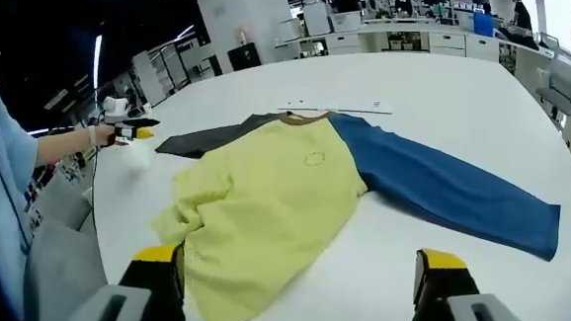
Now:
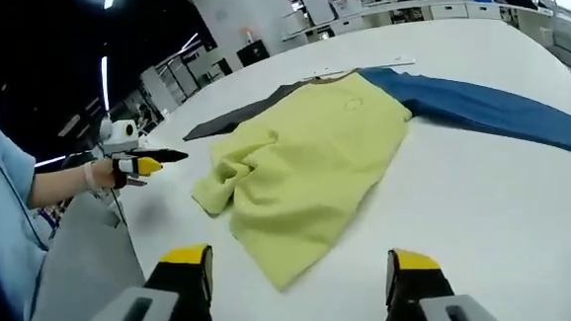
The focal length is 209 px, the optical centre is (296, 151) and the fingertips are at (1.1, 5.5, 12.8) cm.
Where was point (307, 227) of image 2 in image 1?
[240, 293]
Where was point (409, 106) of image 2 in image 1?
[365, 178]
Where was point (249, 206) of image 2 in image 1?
[194, 261]
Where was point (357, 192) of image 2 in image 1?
[286, 274]
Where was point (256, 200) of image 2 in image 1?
[201, 256]
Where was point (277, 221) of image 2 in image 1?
[215, 282]
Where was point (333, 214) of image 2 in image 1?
[262, 290]
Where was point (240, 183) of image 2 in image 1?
[190, 235]
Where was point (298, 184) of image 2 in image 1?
[240, 250]
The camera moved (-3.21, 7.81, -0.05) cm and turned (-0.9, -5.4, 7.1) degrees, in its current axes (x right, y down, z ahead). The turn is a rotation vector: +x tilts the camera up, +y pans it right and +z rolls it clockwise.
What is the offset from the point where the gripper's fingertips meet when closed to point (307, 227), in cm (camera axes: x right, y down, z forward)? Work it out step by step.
Match in image 1: (240, 293)
Lens distortion: too large to triangulate
Estimated depth ~ 17.4 cm
Right of the camera ~ 1.0 cm
Down from the camera ~ 6.7 cm
From the fingertips = (right, down, depth) - fingertips = (1.0, 6.7, 17.4) - (1.1, 5.5, 12.8) = (-0.1, 1.2, 4.6) cm
Would the fingertips close on that exact spot? no
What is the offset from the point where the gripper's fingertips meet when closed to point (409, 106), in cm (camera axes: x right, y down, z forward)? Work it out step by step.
Match in image 1: (365, 178)
Lens distortion: too large to triangulate
Estimated depth ~ 24.3 cm
Right of the camera ~ 14.9 cm
Down from the camera ~ -6.0 cm
From the fingertips = (right, down, depth) - fingertips = (14.9, -6.0, 24.3) - (1.1, 5.5, 12.8) = (13.8, -11.5, 11.5) cm
Would the fingertips close on that exact spot? no
